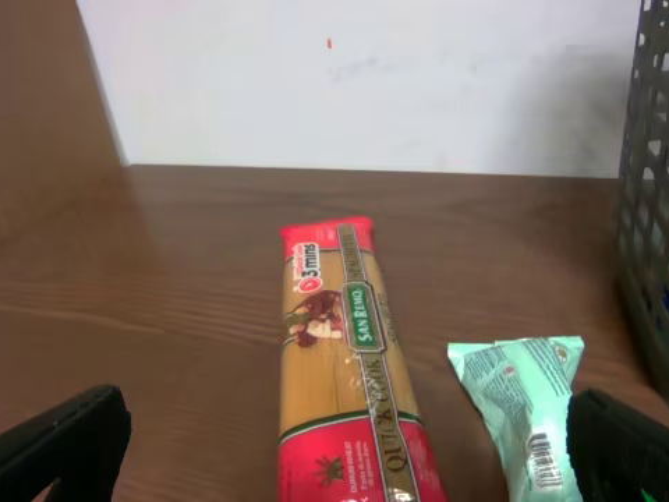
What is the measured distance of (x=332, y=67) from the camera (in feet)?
1.896

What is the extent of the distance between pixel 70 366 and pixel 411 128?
0.462m

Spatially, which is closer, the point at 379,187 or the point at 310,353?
the point at 310,353

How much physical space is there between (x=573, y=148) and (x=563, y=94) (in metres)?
0.070

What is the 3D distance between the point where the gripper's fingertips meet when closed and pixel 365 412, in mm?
169

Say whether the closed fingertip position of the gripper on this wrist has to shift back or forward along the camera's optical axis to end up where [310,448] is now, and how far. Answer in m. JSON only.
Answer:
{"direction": "forward", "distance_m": 0.148}

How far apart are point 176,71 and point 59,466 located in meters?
0.654

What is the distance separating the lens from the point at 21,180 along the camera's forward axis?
0.571 metres

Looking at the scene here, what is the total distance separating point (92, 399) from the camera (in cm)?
8.7

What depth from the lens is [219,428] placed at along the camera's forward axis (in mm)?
297

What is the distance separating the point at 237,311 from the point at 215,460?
143 mm

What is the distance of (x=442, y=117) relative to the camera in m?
0.575

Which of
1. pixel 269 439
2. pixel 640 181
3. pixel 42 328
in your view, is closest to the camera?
pixel 269 439

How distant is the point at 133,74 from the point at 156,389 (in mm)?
508

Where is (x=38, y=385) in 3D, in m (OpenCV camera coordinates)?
(-0.224, 0.102, 0.345)

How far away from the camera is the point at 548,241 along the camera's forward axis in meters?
0.447

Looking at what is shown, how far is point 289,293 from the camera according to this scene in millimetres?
367

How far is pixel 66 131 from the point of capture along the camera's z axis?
2.050 feet

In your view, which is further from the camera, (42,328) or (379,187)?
(379,187)

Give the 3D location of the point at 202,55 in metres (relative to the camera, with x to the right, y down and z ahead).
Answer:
(-0.178, -0.265, 0.615)

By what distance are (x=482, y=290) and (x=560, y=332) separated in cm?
7.3

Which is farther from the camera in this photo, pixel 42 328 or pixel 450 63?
pixel 450 63

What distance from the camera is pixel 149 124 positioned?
2.279 ft

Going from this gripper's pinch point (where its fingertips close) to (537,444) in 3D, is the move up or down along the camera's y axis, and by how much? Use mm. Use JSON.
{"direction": "down", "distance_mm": 61}

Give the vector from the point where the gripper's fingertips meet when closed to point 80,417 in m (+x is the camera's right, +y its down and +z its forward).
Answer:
(-0.047, -0.004, -0.013)

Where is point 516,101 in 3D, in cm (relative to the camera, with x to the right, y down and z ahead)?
(22.1, -18.2, 54.1)

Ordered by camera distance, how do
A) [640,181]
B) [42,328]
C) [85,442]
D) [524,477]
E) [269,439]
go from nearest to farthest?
[85,442], [524,477], [269,439], [640,181], [42,328]
